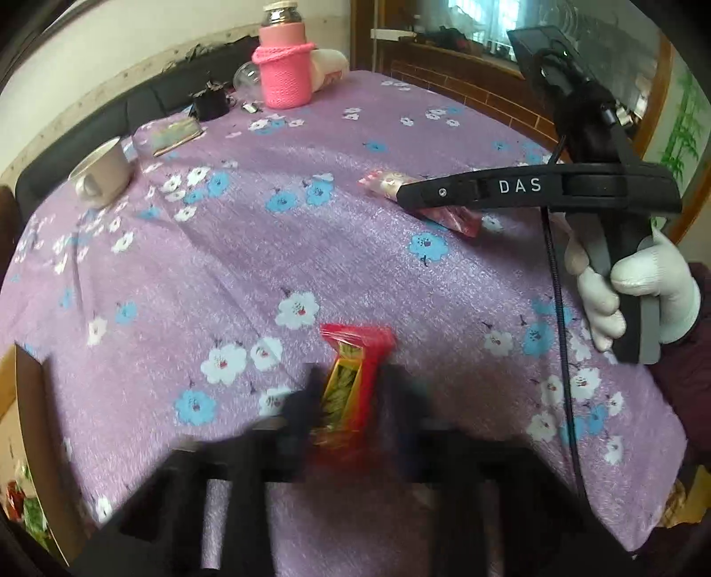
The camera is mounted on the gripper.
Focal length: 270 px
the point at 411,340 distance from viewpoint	13.8 centimeters.
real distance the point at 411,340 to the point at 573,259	11.3 centimeters.
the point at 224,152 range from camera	25.1 centimeters.
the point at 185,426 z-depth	10.9 centimeters.
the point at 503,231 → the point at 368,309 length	12.8 centimeters.
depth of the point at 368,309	14.8 centimeters.
